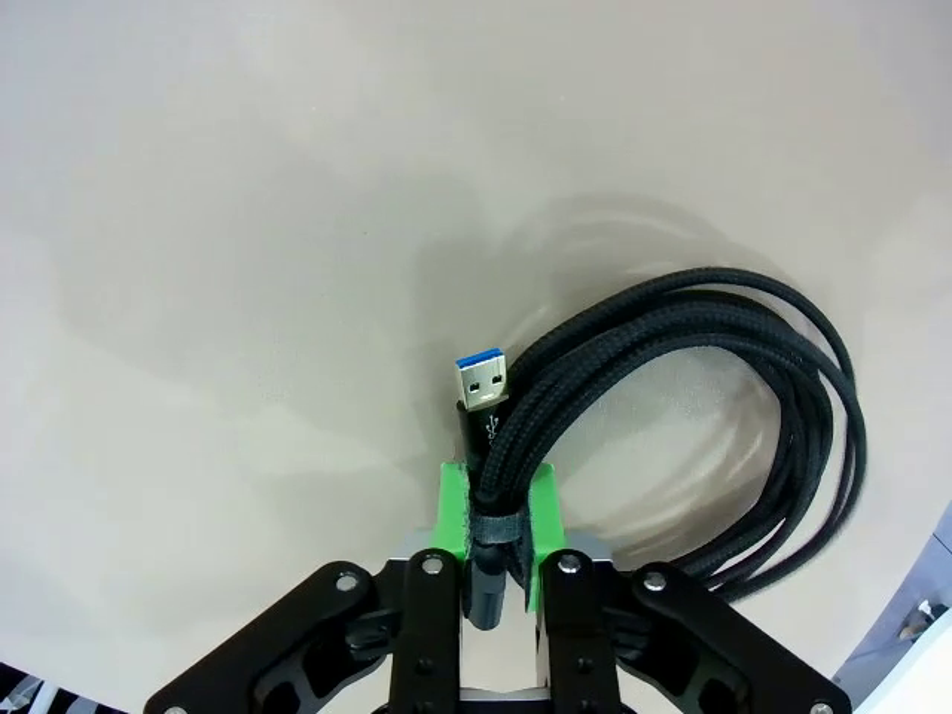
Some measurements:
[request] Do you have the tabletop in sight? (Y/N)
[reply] Y
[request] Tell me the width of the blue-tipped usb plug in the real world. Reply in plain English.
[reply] Probably around 1.1 centimetres.
